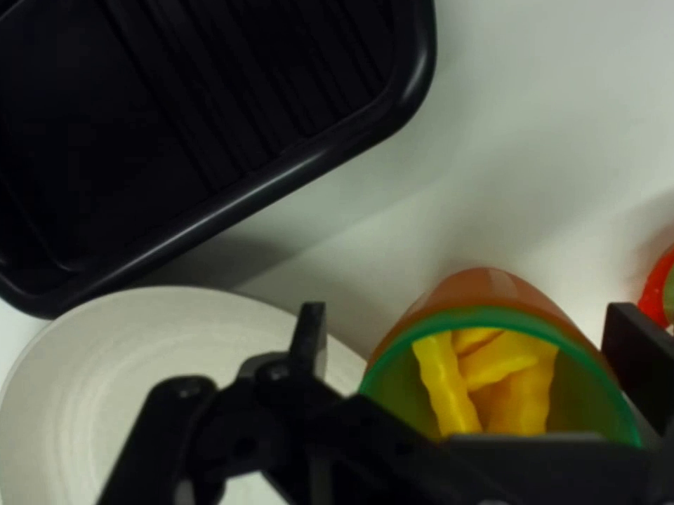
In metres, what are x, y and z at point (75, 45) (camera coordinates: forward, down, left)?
(0.240, -0.094, 0.118)

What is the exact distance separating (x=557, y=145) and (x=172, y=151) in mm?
169

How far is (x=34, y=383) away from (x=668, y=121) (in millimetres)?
302

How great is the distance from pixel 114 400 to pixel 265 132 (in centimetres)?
16.3

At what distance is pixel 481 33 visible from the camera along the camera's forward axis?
19.7 cm

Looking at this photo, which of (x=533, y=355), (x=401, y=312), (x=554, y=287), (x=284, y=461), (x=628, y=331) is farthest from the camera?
(x=401, y=312)

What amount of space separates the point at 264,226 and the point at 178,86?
0.07 meters

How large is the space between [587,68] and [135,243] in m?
0.20

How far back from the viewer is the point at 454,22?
0.653 feet

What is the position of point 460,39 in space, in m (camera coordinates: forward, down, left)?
(0.200, -0.084, -0.049)

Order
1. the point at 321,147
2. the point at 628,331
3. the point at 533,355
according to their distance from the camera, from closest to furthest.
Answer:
1. the point at 628,331
2. the point at 533,355
3. the point at 321,147

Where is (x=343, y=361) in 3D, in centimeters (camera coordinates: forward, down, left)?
(23.6, 5.0, -0.3)

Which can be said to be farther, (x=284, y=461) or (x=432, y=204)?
(x=432, y=204)

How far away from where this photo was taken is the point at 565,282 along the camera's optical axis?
8.48 inches

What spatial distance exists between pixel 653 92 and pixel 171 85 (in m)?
0.20

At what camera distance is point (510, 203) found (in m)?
0.21

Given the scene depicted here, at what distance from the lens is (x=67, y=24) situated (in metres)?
0.24

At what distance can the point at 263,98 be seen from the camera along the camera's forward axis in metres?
0.23

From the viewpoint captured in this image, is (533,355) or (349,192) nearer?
(533,355)

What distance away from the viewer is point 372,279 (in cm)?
23.7

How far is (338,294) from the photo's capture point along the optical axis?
24.3cm

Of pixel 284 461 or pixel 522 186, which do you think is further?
pixel 522 186

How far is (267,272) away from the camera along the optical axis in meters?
0.25
